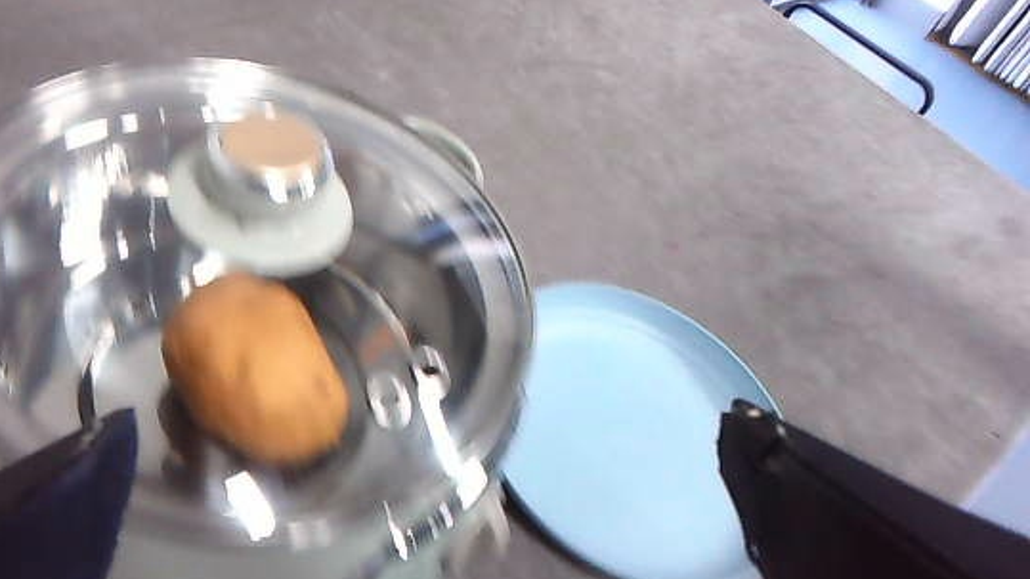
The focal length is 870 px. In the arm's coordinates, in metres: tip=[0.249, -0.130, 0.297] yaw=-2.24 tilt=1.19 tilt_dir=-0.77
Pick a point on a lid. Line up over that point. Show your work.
Lid: pixel (56, 237)
Spot straight below the gripper: below the picture
Error right in the picture ≈ -0.123 m
Error up in the picture ≈ 0.204 m
Picture right, in the arm's axes = (cos(yaw), sin(yaw)) = (cos(-2.24), sin(-2.24)) = (-0.620, -0.784)
Picture up, in the arm's axes = (-sin(yaw), cos(yaw)) = (0.784, -0.620)
Move = error right × picture right + error up × picture up = -0.123 × (-0.620, -0.784) + 0.204 × (0.784, -0.620) = (0.236, -0.030) m
Target = tip + move = (0.249, -0.130) + (0.236, -0.030) = (0.485, -0.160) m
Distance to move = √(0.236² + (-0.030)²) = 0.238 m
Lined up to begin with (within 0.02 m)? 0.238 ≥ 0.02, so no
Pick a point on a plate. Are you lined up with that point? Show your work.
Plate: pixel (629, 427)
Spot straight below the gripper: below the picture
Error right in the picture ≈ 0.195 m
Error up in the picture ≈ 0.235 m
Picture right, in the arm's axes = (cos(yaw), sin(yaw)) = (cos(-2.24), sin(-2.24)) = (-0.620, -0.784)
Picture up, in the arm's axes = (-sin(yaw), cos(yaw)) = (0.784, -0.620)
Move = error right × picture right + error up × picture up = 0.195 × (-0.620, -0.784) + 0.235 × (0.784, -0.620) = (0.063, -0.299) m
Target = tip + move = (0.249, -0.130) + (0.063, -0.299) = (0.312, -0.429) m
Distance to move = √(0.063² + (-0.299)²) = 0.306 m
Lined up (within 0.02 m)? 0.306 ≥ 0.02, so no
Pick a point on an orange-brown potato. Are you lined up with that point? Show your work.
Orange-brown potato: pixel (253, 367)
Spot straight below the gripper: below the picture
Error right in the picture ≈ -0.031 m
Error up in the picture ≈ 0.157 m
Picture right, in the arm's axes = (cos(yaw), sin(yaw)) = (cos(-2.24), sin(-2.24)) = (-0.620, -0.784)
Picture up, in the arm's axes = (-sin(yaw), cos(yaw)) = (0.784, -0.620)
Move = error right × picture right + error up × picture up = -0.031 × (-0.620, -0.784) + 0.157 × (0.784, -0.620) = (0.142, -0.073) m
Target = tip + move = (0.249, -0.130) + (0.142, -0.073) = (0.391, -0.203) m
Distance to move = √(0.142² + (-0.073)²) = 0.160 m
Lined up (within 0.02 m)? 0.160 ≥ 0.02, so no
